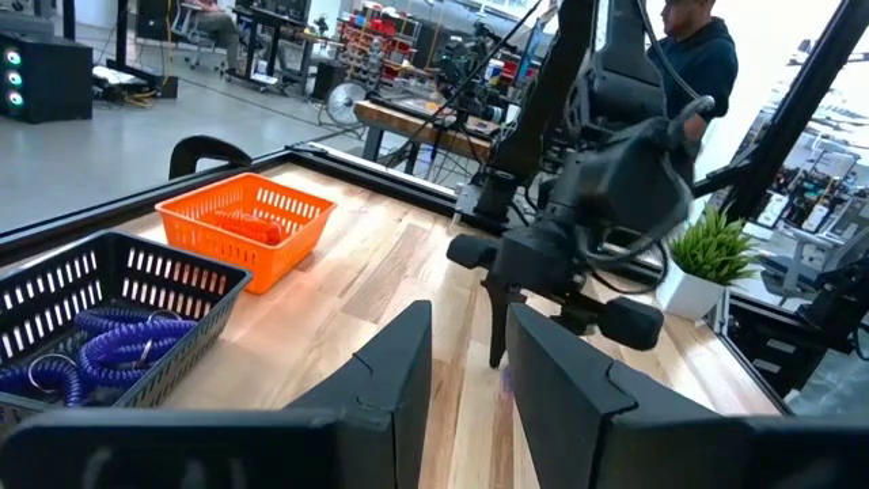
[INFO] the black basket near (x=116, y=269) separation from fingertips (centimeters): 33.5
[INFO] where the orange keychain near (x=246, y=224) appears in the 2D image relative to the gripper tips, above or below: above
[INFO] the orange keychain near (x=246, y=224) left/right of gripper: left
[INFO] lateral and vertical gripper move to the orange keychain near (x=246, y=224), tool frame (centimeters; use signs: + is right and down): (-21.2, 7.7)
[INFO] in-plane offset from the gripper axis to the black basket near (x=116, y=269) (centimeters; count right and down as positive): (-25.4, 7.1)
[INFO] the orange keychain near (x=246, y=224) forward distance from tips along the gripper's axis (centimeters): 34.3
